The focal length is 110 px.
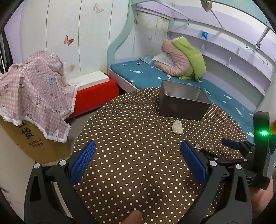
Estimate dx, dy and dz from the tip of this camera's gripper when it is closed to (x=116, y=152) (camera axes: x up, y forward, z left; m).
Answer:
(-0.049, 0.071, 0.044)

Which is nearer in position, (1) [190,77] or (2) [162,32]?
(1) [190,77]

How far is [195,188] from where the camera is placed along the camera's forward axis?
144 millimetres

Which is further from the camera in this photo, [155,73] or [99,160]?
[155,73]

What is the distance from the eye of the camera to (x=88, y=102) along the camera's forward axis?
43.13 inches

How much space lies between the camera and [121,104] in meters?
0.316

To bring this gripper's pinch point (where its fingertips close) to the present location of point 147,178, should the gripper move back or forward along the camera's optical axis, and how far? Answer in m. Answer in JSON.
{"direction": "forward", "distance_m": 0.034}

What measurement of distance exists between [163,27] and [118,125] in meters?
1.960

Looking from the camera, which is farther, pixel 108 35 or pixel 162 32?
pixel 162 32

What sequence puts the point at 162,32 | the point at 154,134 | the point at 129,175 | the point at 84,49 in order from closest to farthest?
the point at 129,175 < the point at 154,134 < the point at 84,49 < the point at 162,32

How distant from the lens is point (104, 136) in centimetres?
22.6

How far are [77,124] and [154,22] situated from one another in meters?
1.872

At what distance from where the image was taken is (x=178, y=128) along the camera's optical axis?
0.250m

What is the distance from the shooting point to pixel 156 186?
153 millimetres

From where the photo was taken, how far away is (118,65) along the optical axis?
1327 mm

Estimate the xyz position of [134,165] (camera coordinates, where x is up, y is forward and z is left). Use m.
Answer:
(-0.104, 0.184, 0.008)

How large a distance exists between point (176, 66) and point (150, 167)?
4.165 feet

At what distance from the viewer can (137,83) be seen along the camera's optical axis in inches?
40.22

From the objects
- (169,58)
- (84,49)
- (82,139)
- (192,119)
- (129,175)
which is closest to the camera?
(129,175)

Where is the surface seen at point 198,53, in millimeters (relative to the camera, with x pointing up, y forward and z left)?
(759, 1094, -809)

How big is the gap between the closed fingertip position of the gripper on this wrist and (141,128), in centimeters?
12.5

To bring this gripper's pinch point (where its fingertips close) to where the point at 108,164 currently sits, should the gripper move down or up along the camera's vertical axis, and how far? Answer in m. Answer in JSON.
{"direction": "down", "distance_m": 0.068}

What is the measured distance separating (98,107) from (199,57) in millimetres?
1492

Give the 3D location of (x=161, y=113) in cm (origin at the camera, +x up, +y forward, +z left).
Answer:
(-0.8, 29.0, -6.6)

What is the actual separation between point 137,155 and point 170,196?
0.109 meters

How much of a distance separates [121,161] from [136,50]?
5.353 ft

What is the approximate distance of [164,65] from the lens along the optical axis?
1.292m
